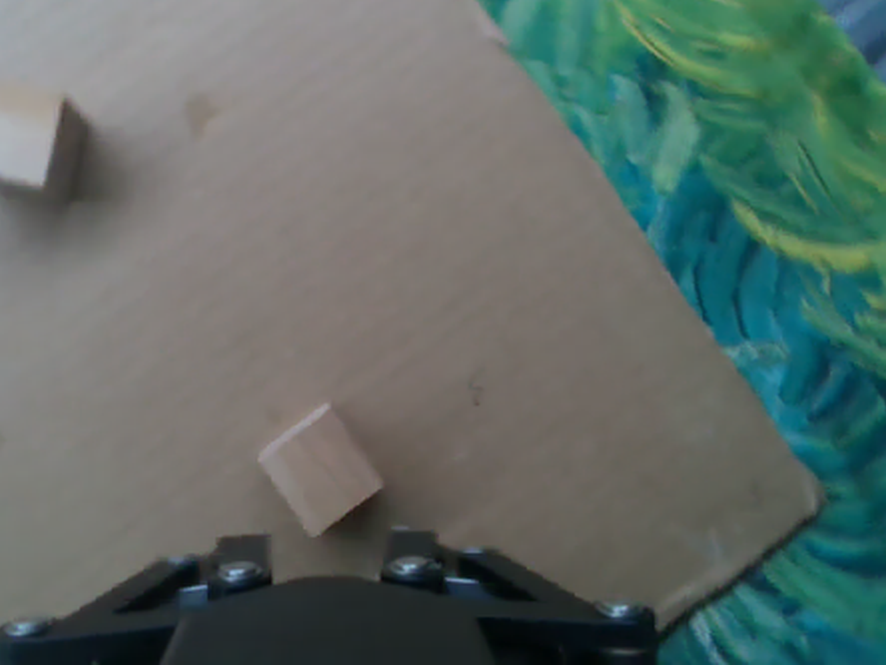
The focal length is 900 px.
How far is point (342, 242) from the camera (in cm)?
31.6
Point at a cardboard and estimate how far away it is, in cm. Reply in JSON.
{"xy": [22, 368], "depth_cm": 31.0}
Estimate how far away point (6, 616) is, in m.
0.30
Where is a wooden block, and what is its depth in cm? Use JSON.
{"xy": [316, 462], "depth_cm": 28.5}
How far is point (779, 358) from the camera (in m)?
0.33
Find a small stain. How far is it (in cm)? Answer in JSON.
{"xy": [200, 106], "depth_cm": 31.7}
